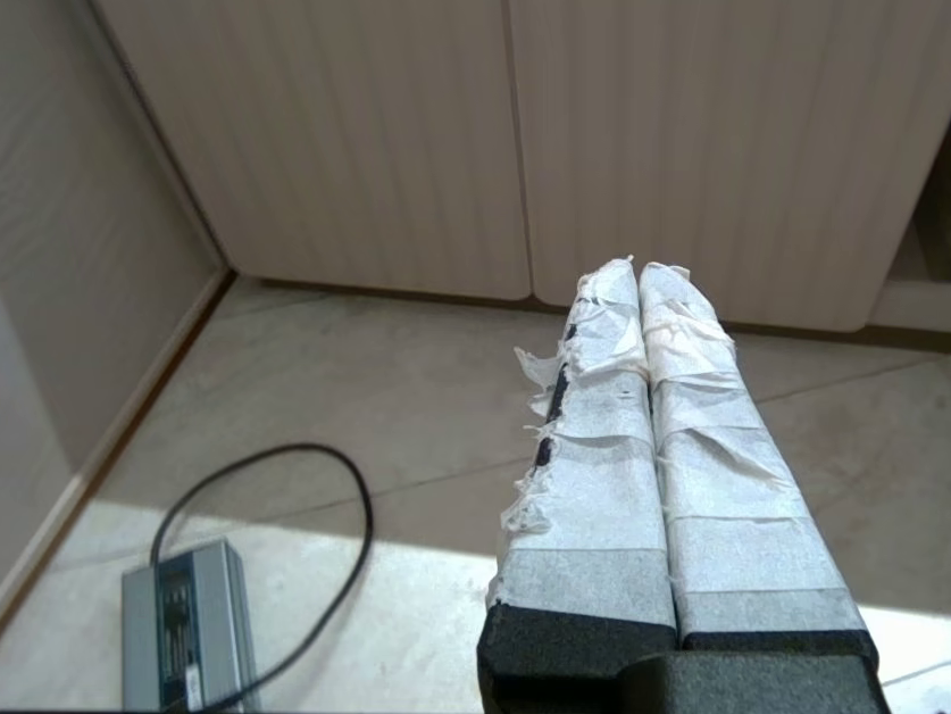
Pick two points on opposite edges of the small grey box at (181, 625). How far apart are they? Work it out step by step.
Physical size ≈ 11.5 cm
Endpoints: (123, 627), (248, 624)
Apparent size = √((248 - 123)² + (627 - 624)²) = 125 px
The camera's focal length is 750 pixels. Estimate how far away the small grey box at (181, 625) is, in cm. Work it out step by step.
Distance = focal length · physical size / apparent size = 750 · 11.5 / 125 = 69.0 cm
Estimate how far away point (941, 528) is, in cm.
80.8
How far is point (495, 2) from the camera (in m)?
0.674
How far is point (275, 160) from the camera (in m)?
0.861
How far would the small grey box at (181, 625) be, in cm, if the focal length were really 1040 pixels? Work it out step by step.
Distance = focal length · physical size / apparent size = 1040 · 11.5 / 125 = 95.7 cm
